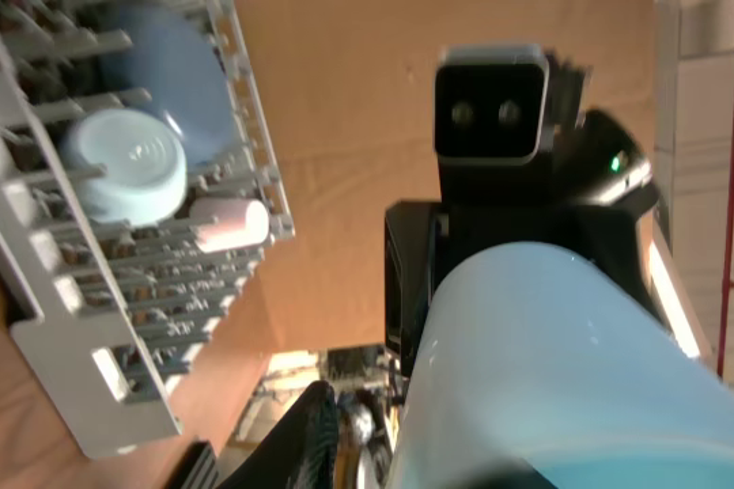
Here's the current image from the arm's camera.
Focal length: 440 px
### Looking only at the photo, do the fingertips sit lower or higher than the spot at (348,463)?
Higher.

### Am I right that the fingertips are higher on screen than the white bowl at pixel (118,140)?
No.

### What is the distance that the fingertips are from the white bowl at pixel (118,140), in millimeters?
416mm.

